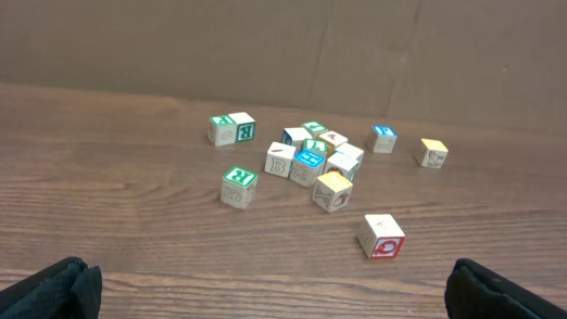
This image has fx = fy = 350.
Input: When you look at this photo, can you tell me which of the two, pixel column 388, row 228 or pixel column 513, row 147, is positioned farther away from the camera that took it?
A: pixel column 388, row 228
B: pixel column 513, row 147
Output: B
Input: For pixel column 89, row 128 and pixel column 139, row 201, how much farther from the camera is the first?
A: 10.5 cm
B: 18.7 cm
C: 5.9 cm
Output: A
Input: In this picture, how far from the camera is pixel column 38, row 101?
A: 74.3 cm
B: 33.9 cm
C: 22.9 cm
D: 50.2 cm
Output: D
